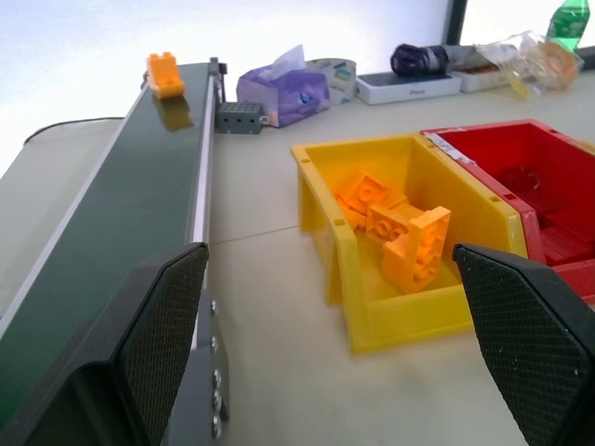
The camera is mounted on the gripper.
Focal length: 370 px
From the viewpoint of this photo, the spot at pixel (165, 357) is 7.2 cm away.
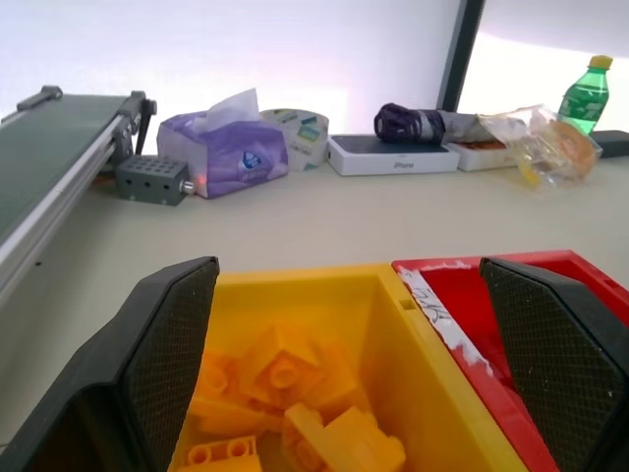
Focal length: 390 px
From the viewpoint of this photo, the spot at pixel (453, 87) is 83.2 cm away.
